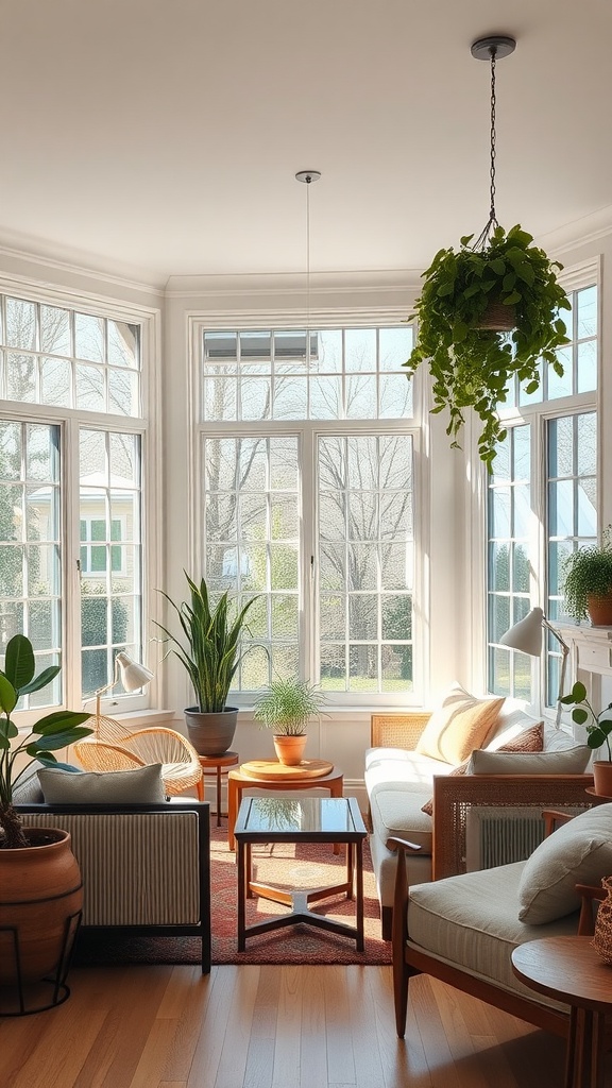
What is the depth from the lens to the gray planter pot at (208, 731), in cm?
598.0
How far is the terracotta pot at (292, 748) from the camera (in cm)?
570.7
